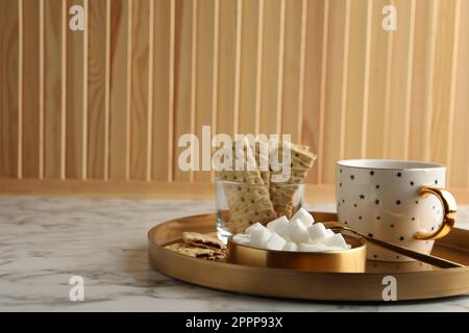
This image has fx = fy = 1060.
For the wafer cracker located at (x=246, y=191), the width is 39 millimetres.
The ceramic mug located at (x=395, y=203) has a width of 86 millimetres.
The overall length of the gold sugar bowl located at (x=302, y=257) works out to 104 millimetres.
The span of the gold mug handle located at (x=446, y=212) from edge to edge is 32 millimetres.
